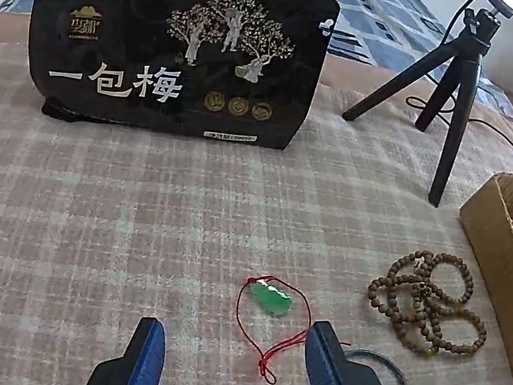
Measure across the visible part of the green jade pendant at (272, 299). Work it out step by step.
Physical size ≈ 3.1 cm
Opposite edges: (249, 290), (291, 307)
Size in the image = sqrt((291 - 249)^2 + (307 - 290)^2) = 45 px
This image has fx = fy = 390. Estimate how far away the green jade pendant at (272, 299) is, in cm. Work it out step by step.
Depth = focal length * physical size / size in the image = 390 * 3.1 / 45 = 26.9 cm
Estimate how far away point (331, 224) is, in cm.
31.2
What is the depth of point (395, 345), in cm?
25.9
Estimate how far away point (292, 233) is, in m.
0.298
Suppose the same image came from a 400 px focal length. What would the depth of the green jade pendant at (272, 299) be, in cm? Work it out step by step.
Depth = focal length * physical size / size in the image = 400 * 3.1 / 45 = 27.6 cm
